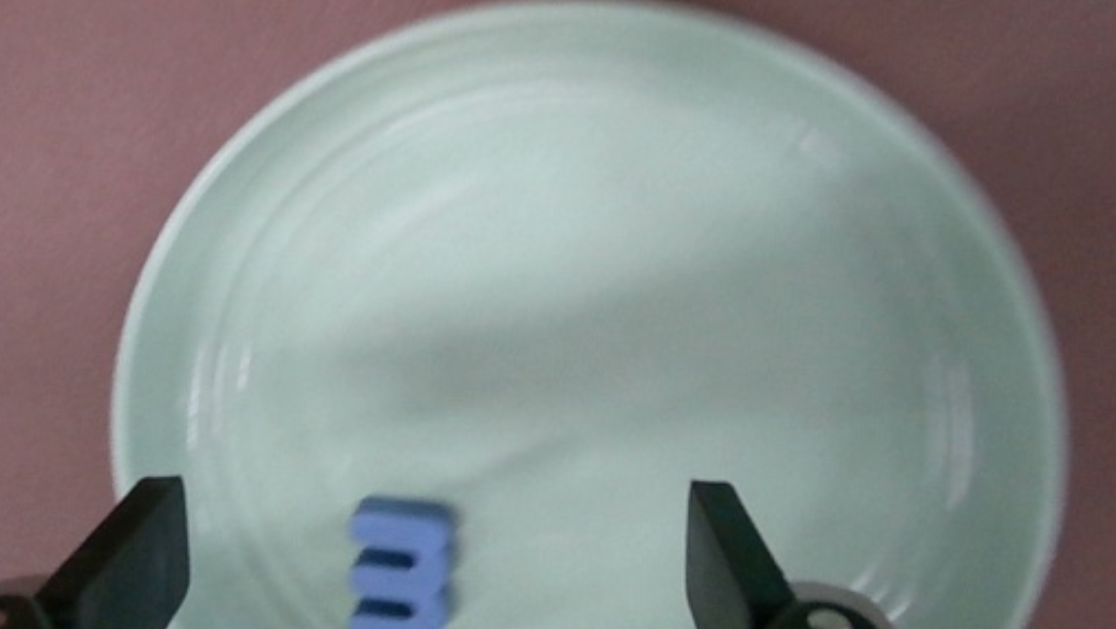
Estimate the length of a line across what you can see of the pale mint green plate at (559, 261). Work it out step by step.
Physical size ≈ 19.1 cm
Opposite edges: (120, 361), (1055, 361)
Size in the image = 1055 - 120 = 935 px
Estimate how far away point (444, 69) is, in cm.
17.8
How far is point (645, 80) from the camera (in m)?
0.181
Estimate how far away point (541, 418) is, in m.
0.203
